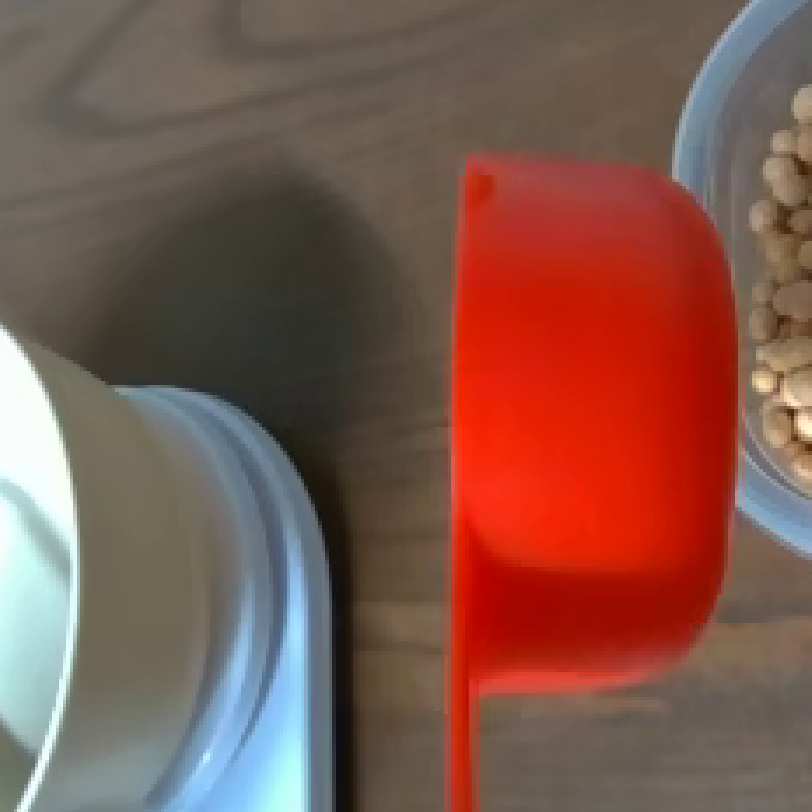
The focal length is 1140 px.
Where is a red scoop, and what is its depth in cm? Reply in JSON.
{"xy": [593, 358], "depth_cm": 9.8}
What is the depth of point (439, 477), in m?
0.328
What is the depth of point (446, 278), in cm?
33.5
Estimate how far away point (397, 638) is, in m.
0.331
